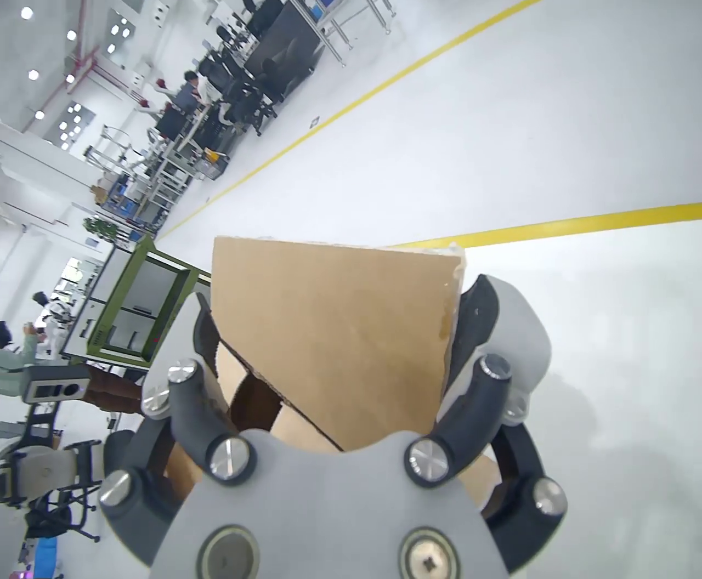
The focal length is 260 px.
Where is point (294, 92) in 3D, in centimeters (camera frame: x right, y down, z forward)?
(-64.7, -258.3, 349.6)

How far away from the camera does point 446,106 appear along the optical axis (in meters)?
1.405

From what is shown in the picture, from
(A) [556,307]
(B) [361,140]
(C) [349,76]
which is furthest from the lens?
(C) [349,76]

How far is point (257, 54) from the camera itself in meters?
3.054

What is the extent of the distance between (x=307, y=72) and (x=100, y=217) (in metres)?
4.611

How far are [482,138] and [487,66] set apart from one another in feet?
1.807

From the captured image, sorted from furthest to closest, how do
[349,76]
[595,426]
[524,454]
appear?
[349,76], [595,426], [524,454]

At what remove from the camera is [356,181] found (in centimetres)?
168.9

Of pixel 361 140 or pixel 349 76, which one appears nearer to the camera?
pixel 361 140

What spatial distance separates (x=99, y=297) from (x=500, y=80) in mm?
2562

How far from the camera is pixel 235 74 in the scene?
318.4 centimetres

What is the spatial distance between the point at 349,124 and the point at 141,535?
2.430m

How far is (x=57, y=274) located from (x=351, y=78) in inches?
235.64

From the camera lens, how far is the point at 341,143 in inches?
79.76

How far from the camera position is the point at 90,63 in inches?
180.29

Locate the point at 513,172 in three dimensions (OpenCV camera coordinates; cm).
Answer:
(68.3, -42.4, 99.1)

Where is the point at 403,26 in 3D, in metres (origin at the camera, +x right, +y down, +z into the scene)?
(0.581, -2.332, 2.235)

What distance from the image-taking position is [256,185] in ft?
9.802

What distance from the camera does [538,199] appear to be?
88.8 cm

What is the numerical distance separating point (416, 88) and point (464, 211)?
45.64 inches

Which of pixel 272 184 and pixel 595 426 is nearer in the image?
pixel 595 426

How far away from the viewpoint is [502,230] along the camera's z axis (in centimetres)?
93.4

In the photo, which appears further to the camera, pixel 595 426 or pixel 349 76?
pixel 349 76
